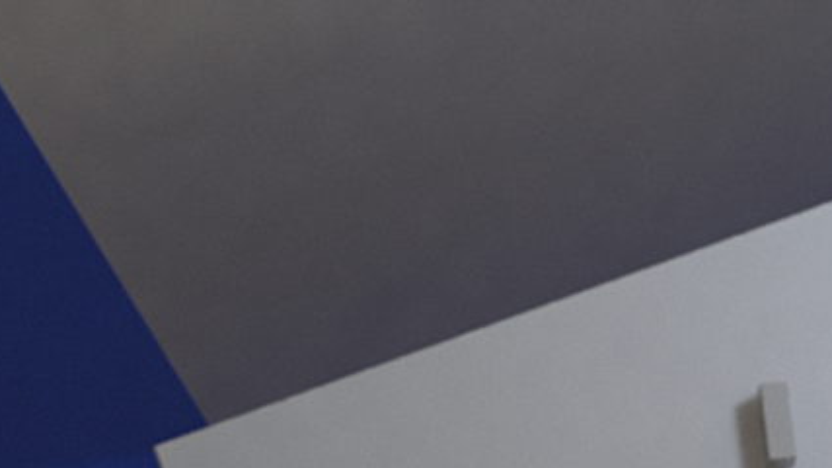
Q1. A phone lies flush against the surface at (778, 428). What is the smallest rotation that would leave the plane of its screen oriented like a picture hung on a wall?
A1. Approximately 90°.

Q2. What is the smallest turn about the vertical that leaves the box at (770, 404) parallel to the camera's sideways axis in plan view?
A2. Approximately 87°.

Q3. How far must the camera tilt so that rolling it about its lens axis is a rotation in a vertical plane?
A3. Approximately 65°.

